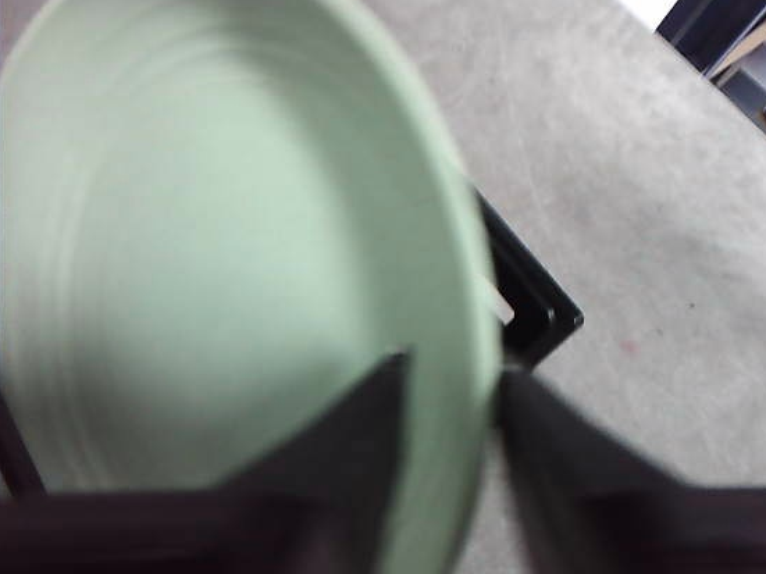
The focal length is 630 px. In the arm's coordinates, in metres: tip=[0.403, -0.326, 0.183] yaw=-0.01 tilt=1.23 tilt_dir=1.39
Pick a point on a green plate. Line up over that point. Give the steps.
Green plate: pixel (238, 213)
Spot straight below the gripper: (456, 392)
Error right in the image ≈ -0.051 m
Error up in the image ≈ 0.053 m
Image right, in the arm's axes = (cos(yaw), sin(yaw)) = (cos(-0.01), sin(-0.01)) = (1.000, -0.010)
Image up, in the arm's axes = (-sin(yaw), cos(yaw)) = (0.010, 1.000)
Move = error right * image right + error up * image up = -0.051 * (1.000, -0.010) + 0.053 * (0.010, 1.000) = (-0.050, 0.054) m
New position = tip + move = (0.403, -0.326) + (-0.050, 0.054) = (0.353, -0.272) m
Length of the move = sqrt((-0.050)^2 + 0.054^2) = 0.074 m
Lined up before the move (within 0.02 m)? 0.074 >= 0.02, so no
